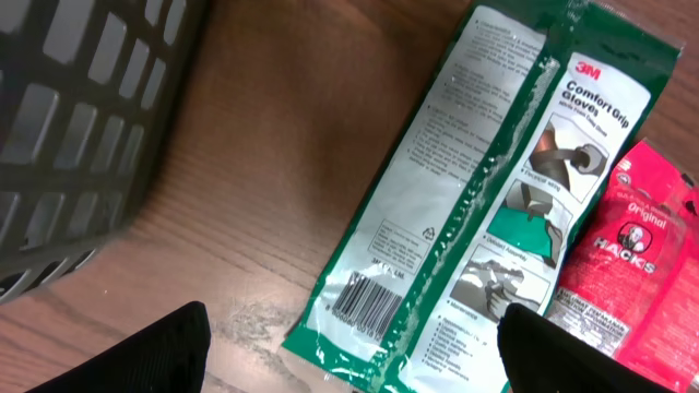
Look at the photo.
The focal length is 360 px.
1. Is the green glove package @ column 552, row 76 less than 6 inches from where the fingers end? Write 1 for yes and 0 for no.
0
